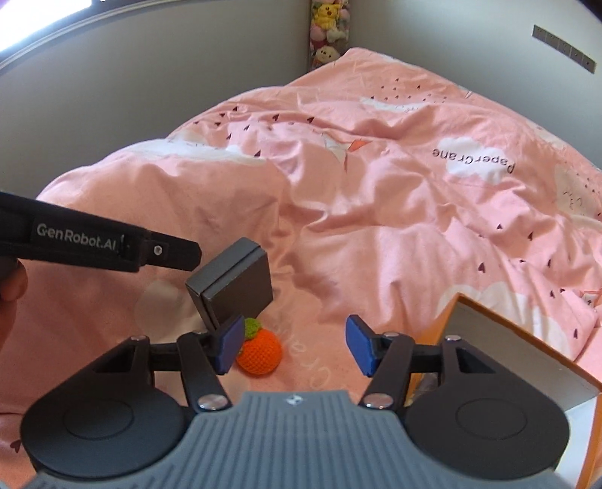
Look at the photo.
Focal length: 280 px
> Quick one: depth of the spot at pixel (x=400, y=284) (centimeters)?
28.2
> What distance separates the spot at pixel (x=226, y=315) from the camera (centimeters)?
24.5
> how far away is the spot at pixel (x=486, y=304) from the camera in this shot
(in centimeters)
26.4
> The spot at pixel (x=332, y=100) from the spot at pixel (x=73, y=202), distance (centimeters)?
58.0
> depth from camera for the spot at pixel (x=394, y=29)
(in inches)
51.7
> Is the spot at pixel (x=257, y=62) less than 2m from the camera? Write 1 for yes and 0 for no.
1
